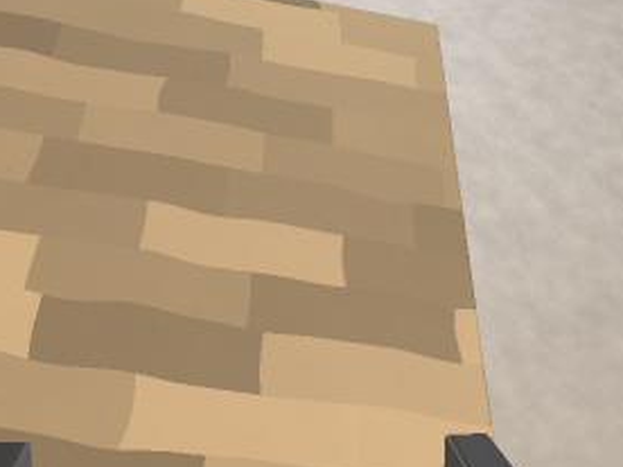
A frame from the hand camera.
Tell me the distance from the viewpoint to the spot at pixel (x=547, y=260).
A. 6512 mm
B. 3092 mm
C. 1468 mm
C.
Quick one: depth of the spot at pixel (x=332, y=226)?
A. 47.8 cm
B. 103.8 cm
A.
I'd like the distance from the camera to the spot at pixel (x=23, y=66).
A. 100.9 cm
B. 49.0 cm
B.
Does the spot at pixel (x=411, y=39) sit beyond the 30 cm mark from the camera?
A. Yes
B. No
A.
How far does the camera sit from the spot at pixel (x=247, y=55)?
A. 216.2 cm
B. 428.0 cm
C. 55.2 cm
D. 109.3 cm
C.
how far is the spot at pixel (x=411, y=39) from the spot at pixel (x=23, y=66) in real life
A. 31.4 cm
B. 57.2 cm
A.
